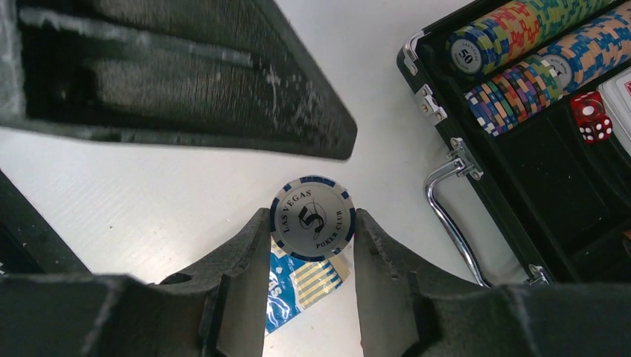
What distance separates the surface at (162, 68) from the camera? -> Estimated at 79 millimeters.
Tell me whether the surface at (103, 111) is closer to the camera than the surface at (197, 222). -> Yes.
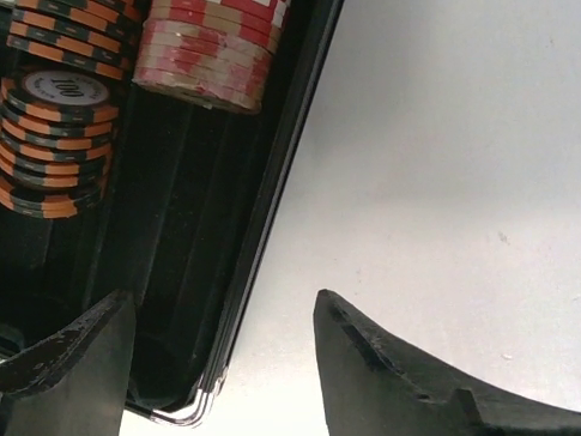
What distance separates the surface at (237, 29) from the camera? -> Estimated at 140 millimeters.
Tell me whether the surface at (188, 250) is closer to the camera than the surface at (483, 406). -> No.
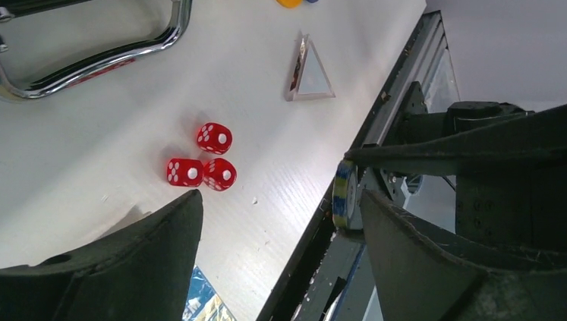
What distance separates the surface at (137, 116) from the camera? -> Estimated at 197 millimeters.
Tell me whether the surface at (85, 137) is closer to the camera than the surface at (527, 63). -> Yes.
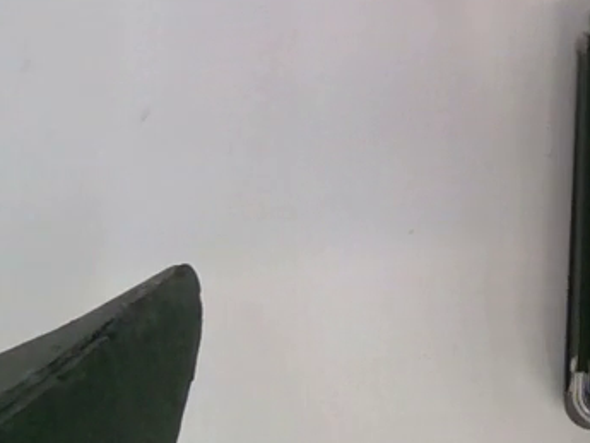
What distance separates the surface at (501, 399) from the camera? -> Estimated at 321 millimeters.
